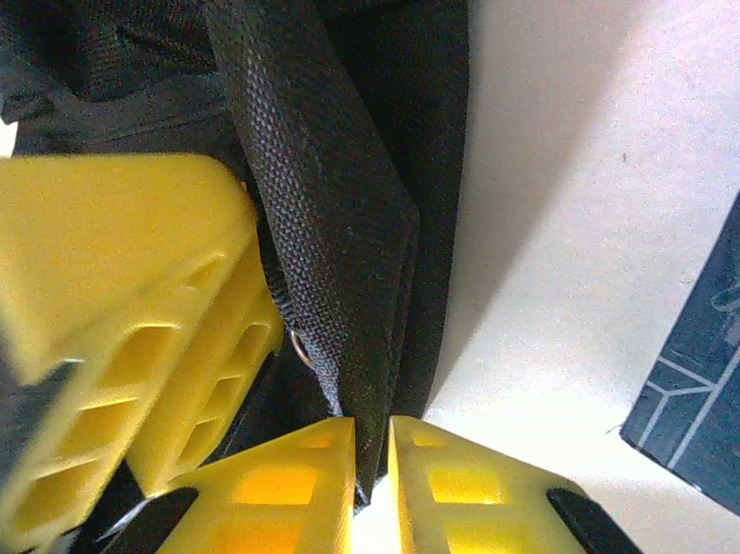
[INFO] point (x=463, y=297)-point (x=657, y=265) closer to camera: point (x=657, y=265)
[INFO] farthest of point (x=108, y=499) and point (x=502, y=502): point (x=108, y=499)
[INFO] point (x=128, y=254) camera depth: 6.1 centimeters
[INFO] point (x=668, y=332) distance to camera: 8.3 centimeters
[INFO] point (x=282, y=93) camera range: 7.7 centimeters
